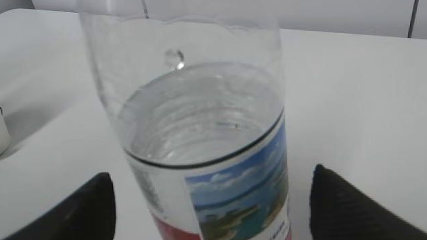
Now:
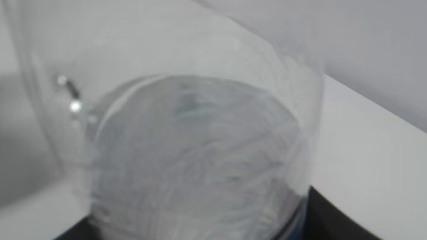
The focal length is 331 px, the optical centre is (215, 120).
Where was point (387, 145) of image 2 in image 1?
[347, 58]
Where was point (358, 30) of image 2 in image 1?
out of view
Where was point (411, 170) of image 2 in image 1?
[372, 67]
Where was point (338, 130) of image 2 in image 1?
[304, 64]
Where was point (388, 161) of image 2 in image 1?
[351, 69]
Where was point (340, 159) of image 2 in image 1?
[313, 83]
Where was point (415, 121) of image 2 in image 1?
[366, 30]
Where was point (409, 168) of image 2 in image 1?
[370, 67]
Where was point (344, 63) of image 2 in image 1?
[290, 12]
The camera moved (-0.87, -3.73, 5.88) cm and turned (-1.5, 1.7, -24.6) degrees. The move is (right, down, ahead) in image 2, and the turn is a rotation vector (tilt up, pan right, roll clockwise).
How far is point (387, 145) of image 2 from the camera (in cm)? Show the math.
Same point in image 1: (347, 58)
Lens distortion: small
Without the rotation = (347, 58) rotated by (1.5, -1.7, 24.6) degrees = (352, 108)
Disparity in y = 108 - 145 = -37 px
Pixels from centre = 108 - 120 = -12 px
Depth = (focal length * move down - pixels from centre * move ahead) / disparity = (331 * (-3.73) - (-12) * 5.88) / (-37) = (-1234.63 - (-70.56)) / (-37) = -1164.07 / (-37) = 31.5 cm
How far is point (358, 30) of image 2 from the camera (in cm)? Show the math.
Same point in image 1: out of view, so can't triangulate
Estimated depth: about 36.7 cm
